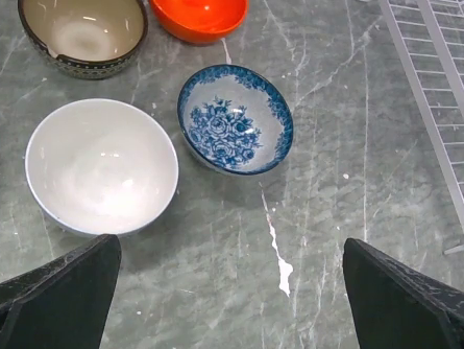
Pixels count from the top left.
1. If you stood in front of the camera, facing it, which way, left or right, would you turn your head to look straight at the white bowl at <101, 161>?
right
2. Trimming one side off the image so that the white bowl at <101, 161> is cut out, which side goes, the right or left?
left
